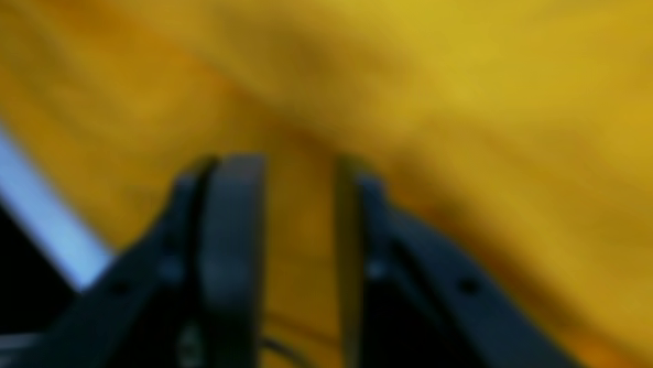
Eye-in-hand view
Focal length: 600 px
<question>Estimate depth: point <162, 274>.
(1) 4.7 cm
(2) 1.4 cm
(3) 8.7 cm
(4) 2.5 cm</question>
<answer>3</answer>
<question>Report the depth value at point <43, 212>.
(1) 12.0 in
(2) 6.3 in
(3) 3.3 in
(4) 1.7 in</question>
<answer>1</answer>
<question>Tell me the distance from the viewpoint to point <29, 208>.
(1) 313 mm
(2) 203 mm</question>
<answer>1</answer>
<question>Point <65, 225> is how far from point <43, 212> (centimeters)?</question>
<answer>2.1 cm</answer>
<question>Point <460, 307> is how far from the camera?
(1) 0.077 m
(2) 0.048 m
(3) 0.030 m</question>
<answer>1</answer>
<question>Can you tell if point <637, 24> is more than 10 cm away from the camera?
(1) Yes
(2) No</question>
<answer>1</answer>
